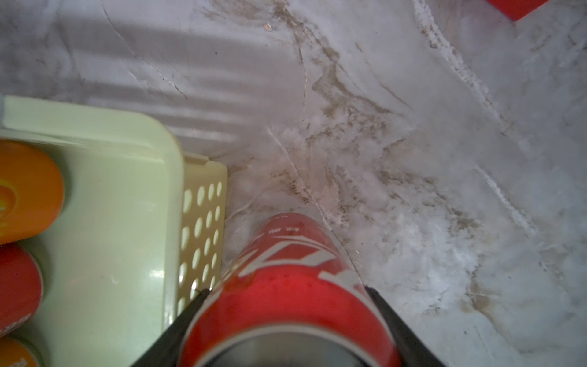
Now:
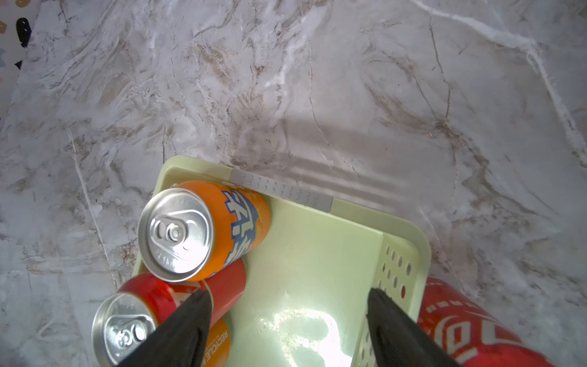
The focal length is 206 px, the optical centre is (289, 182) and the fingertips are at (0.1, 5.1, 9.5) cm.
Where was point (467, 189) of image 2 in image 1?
[318, 94]
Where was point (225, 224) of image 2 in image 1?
out of view
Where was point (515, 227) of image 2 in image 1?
[372, 133]
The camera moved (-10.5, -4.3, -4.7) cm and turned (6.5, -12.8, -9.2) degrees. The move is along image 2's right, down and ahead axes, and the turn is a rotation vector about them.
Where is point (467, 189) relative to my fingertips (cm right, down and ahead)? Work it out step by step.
Match in image 1: (318, 94)
Lens distortion: small
Without the rotation = (318, 94) rotated by (-6.5, 12.8, 9.2) degrees = (377, 125)
Shift in x = 377 - 467 = -90 px
Pixels from centre = 377 - 289 = 88 px
Depth = (focal length × move right - pixels from centre × move ahead) / shift = (206 × (-10.5) - 88 × (-4.7)) / (-90) = (-2163 - (-413.6)) / (-90) = -1749.4 / (-90) = 19.4 cm
Right of the camera = (x - centre x) × depth / focal length = (467 - 289) × 19.4 / 206 = 16.8 cm
Down from the camera = (y - centre y) × depth / focal length = (189 - 182) × 19.4 / 206 = 0.7 cm
Offset = (right, down, depth) - fingertips = (16.8, 0.7, 19.4) - (0.1, 5.1, 9.5) = (16.7, -4.4, 9.9) cm
If I closed now, would that point be between the fingertips? no
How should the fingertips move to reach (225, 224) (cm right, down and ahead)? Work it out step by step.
Match in image 1: out of view, so can't triangulate
Depth by eye ≈ 13.3 cm
Right of the camera ≈ -4.1 cm
Down from the camera ≈ 2.5 cm
Offset = (right, down, depth) - fingertips = (-4.1, 2.5, 13.3) - (0.1, 5.1, 9.5) = (-4.2, -2.6, 3.8) cm
If I closed now, would that point be between the fingertips? no
